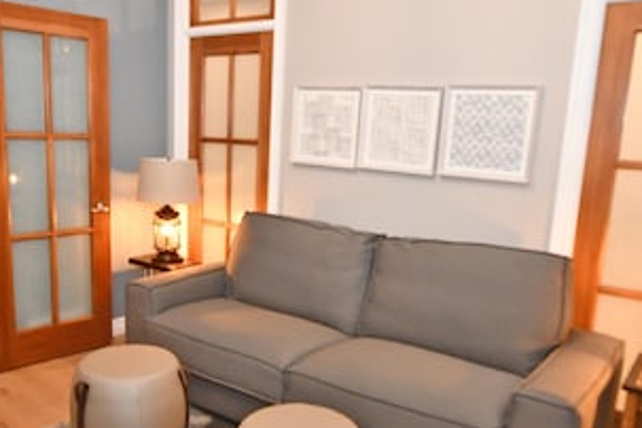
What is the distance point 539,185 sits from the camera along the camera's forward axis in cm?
268

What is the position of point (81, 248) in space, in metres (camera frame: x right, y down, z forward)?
(-1.52, 0.22, 3.42)

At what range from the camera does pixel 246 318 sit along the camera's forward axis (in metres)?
2.72

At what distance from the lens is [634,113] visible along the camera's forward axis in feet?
8.22

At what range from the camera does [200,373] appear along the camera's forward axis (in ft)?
8.49

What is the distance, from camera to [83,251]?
3432 mm

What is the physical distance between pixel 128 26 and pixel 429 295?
2.55 m

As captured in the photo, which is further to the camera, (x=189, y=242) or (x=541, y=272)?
(x=189, y=242)

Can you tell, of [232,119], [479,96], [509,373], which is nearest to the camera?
[509,373]

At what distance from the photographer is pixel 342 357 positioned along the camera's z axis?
235cm

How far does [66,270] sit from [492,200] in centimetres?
250

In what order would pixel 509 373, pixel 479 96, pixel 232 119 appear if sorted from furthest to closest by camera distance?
1. pixel 232 119
2. pixel 479 96
3. pixel 509 373

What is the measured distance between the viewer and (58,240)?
10.7 feet

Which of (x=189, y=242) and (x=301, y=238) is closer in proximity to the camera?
(x=301, y=238)

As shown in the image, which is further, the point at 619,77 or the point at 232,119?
the point at 232,119

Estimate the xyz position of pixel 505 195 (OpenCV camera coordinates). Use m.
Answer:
(0.86, -0.08, 2.77)

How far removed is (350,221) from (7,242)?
6.30ft

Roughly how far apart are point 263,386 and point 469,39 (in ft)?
6.20

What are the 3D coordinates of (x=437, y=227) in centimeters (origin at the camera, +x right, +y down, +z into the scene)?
(58, 8, 293)

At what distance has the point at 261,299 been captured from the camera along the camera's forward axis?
2986 mm

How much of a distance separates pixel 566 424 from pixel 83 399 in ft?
5.55

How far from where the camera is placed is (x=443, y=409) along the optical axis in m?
2.01

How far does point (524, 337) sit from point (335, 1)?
2.01 meters
